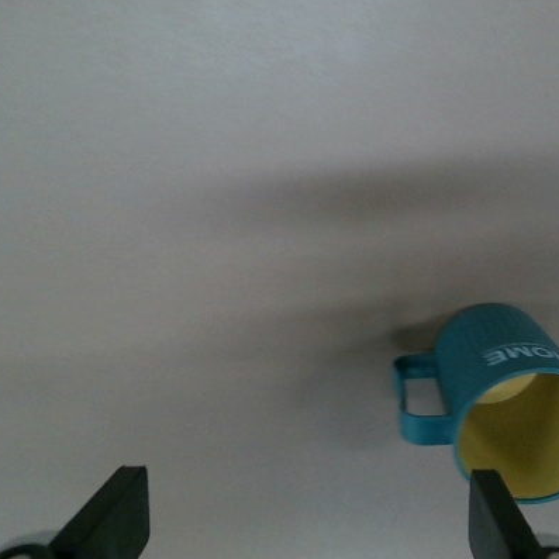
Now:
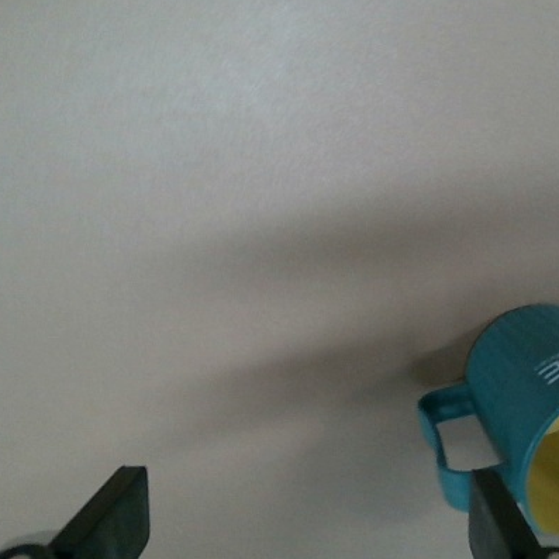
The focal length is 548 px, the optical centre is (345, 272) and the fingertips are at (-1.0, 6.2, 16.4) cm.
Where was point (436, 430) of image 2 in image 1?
[403, 384]
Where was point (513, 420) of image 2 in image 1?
[460, 386]
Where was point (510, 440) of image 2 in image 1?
[455, 399]
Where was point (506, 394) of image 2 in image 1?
[459, 368]
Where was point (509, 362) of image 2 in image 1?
[466, 345]
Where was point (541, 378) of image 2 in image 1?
[485, 360]
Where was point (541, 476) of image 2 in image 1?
[472, 429]
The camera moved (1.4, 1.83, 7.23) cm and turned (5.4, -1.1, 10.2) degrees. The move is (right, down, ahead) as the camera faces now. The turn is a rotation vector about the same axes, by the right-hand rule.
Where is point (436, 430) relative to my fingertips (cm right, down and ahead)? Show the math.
Match in image 1: (403, 384)
Lens distortion: small
With the camera's turn undone = (403, 384) rotated by (-5.4, 1.1, -10.2) degrees = (439, 426)
Disparity in y = 426 - 430 = -4 px, too small to triangulate
Depth ~ 25.9 cm
Right of the camera = (x - centre x) * depth / focal length = (436 - 345) * 25.9 / 548 = 4.3 cm
Down from the camera = (y - centre y) * depth / focal length = (430 - 272) * 25.9 / 548 = 7.5 cm
From the fingertips = (right, down, depth) - fingertips = (4.3, 7.5, 25.9) - (-1.0, 6.2, 16.4) = (5.3, 1.3, 9.5) cm
Between the fingers? no
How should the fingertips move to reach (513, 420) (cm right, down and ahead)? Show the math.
Match in image 1: (460, 386)
Lens distortion: small
With the camera's turn undone = (460, 386) rotated by (-5.4, 1.1, -10.2) degrees = (497, 418)
Disparity in x = 497 - 513 = -16 px
Pixels from centre = 497 - 345 = 152 px
Depth = (focal length * move right - pixels from centre * move ahead) / disparity = (548 * 1.4 - 152 * 7.23) / (-16) = (767.2 - 1098.96) / (-16) = -331.76 / (-16) = 20.7 cm
Right of the camera = (x - centre x) * depth / focal length = (513 - 345) * 20.7 / 548 = 6.3 cm
Down from the camera = (y - centre y) * depth / focal length = (420 - 272) * 20.7 / 548 = 5.6 cm
From the fingertips = (right, down, depth) - fingertips = (6.3, 5.6, 20.7) - (-1.0, 6.2, 16.4) = (7.3, -0.6, 4.3) cm
Between the fingers? no
